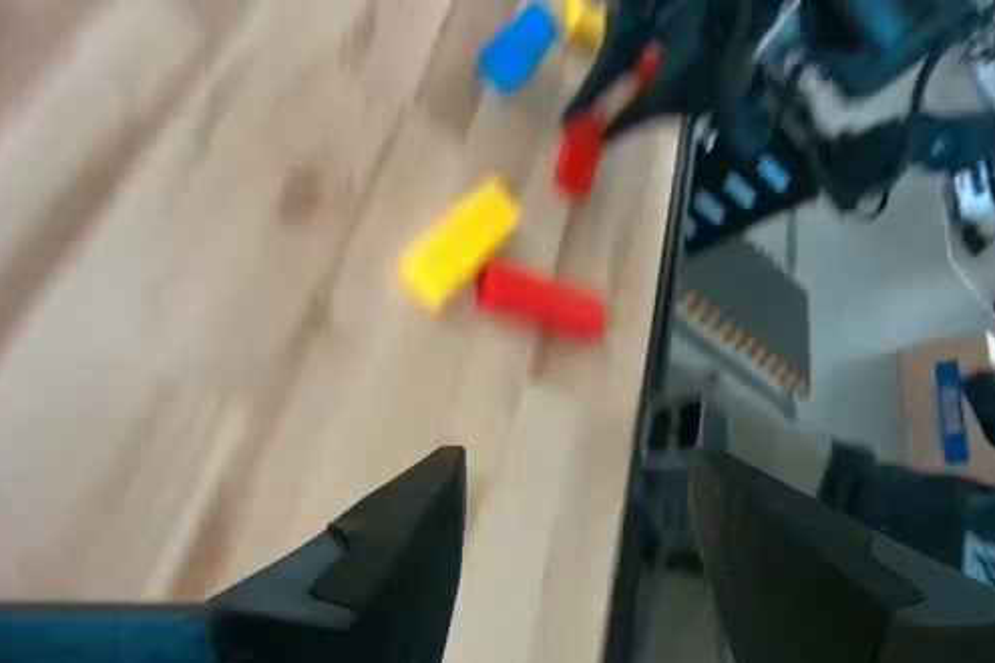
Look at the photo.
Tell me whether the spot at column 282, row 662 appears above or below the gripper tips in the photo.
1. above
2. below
2.
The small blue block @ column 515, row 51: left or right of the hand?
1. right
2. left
2.
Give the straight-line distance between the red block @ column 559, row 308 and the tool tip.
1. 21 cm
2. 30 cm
2.
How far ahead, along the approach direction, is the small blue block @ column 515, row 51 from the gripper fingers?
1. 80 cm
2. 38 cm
2.
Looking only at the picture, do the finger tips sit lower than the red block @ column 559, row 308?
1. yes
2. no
1.
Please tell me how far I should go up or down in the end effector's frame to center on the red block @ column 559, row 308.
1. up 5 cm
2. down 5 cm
2.
